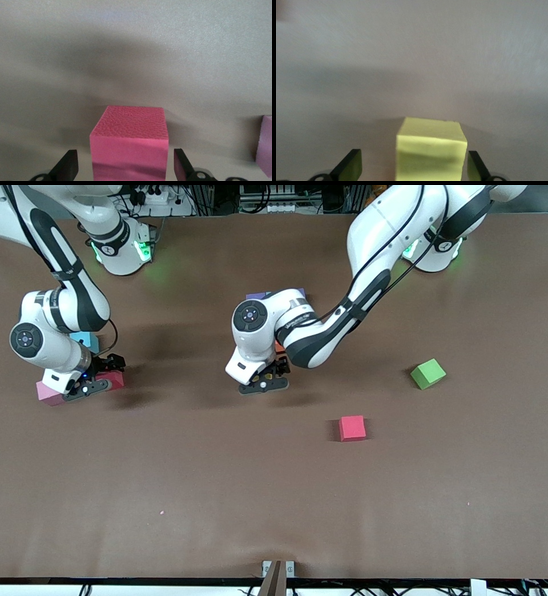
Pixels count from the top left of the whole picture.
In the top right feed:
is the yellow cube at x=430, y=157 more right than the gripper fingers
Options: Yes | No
Yes
